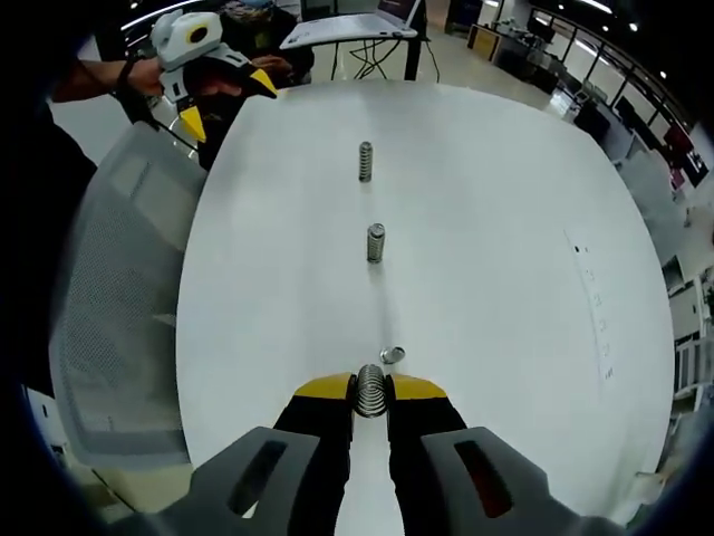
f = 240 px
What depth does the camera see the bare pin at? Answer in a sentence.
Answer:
The bare pin is at a depth of 168 millimeters.
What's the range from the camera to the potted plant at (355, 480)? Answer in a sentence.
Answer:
I can't spot any potted plant.
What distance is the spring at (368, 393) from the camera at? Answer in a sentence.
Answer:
Measured from the camera, the spring at (368, 393) is 105 millimeters away.
